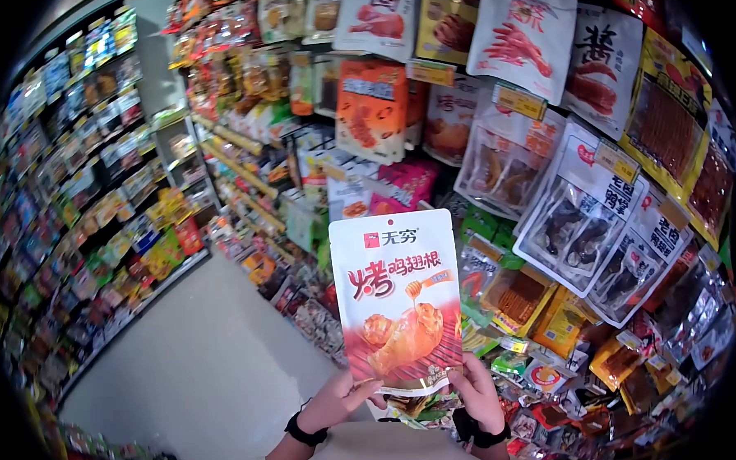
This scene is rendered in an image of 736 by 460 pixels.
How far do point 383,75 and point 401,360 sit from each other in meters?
0.542

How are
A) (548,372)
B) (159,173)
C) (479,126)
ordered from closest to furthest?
(479,126)
(548,372)
(159,173)

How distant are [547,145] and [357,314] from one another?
18.37 inches

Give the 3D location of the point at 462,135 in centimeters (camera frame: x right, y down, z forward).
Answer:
(24.4, -24.2, 58.5)

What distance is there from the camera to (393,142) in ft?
1.918

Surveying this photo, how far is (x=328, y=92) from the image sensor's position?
2.181 ft

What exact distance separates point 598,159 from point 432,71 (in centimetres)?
31.3

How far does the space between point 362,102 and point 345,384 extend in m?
0.566

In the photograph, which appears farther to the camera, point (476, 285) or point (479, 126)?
point (476, 285)

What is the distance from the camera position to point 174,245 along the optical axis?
156.6cm

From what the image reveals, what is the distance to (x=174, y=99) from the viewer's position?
115.4 centimetres

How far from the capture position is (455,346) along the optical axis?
0.993ft

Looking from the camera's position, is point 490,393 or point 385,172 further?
point 385,172

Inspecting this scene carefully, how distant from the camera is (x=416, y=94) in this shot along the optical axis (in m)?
0.582

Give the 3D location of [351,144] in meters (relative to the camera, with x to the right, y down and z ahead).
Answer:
(-0.043, -0.225, 0.638)

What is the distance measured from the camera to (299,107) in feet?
2.489

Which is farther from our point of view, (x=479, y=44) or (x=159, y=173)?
(x=159, y=173)

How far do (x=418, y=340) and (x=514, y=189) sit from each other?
15.56 inches

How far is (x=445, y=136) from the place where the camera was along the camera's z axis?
2.000 ft

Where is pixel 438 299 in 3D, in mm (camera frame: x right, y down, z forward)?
(92, 92, 315)

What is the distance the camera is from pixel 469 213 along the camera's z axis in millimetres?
643

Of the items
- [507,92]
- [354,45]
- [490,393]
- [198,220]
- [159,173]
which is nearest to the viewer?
[490,393]

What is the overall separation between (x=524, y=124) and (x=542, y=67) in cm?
13.9
